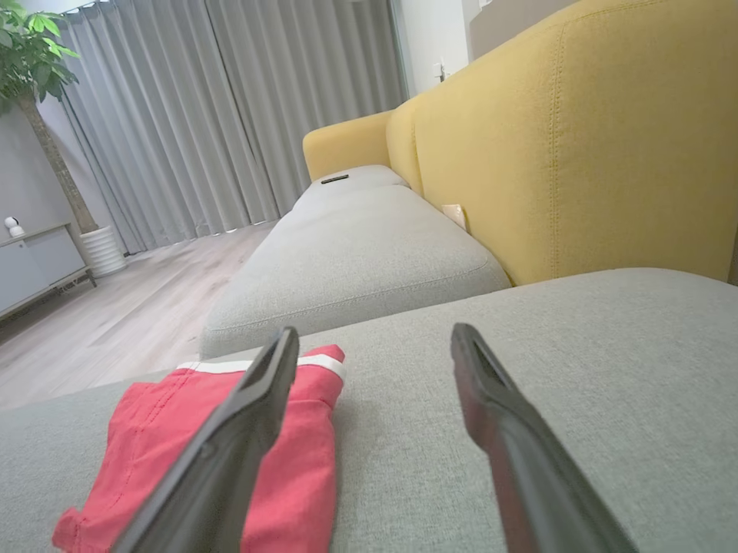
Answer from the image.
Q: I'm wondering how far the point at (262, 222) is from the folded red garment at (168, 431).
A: It's about 373.7 centimetres.
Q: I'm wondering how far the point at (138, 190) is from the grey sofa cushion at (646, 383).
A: It's about 423.2 centimetres.
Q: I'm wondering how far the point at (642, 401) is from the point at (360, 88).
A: It's about 368.0 centimetres.
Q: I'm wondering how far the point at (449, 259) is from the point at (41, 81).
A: It's about 335.3 centimetres.
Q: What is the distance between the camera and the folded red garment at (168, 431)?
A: I'd estimate 23.4 centimetres.
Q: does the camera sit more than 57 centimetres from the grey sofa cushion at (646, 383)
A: no
